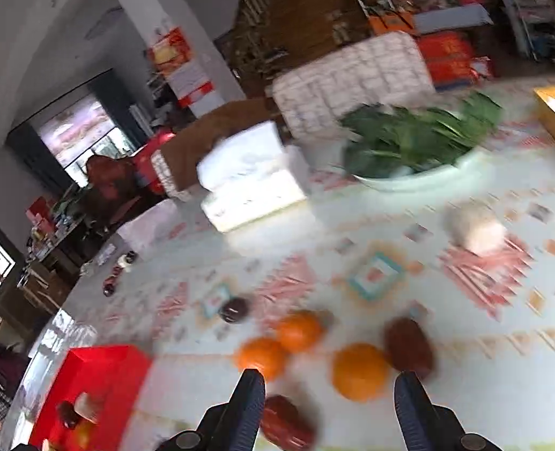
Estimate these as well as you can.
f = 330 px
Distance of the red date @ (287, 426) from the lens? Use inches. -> From the lens, the red date @ (287, 426) is about 6.7 inches away.
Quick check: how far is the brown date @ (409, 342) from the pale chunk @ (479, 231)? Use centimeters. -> The 3D distance between the brown date @ (409, 342) and the pale chunk @ (479, 231) comes to 9.9 centimeters.
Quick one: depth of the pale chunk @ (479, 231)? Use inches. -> The pale chunk @ (479, 231) has a depth from the camera of 8.0 inches.
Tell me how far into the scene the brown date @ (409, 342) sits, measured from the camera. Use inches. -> The camera sees the brown date @ (409, 342) at a depth of 6.7 inches.
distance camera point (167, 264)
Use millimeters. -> The z-distance from the camera to point (167, 264) is 537 millimeters.
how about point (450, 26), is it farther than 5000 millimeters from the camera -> no
